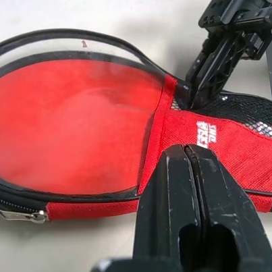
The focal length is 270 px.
[request] Less than 9 cm between the lens and the spot at pixel (206,177)? (Y/N)
[reply] Y.
[request] What's the depth of the spot at pixel (160,71) in this frame? (in centimeters) Number only.
[reply] 24.2
[request] How far back from the lens is the spot at pixel (211,84)? (in centimeters) Number only.
[reply] 22.3
[request] Is the spot at pixel (211,91) at less than 16 cm from the camera? (Y/N)
[reply] N.
[request] what depth is the spot at pixel (92,195) at
(in centimeters) Number only.
[reply] 16.4
[request] Range to the spot at pixel (102,89)? (in centimeters) Number only.
[reply] 23.1
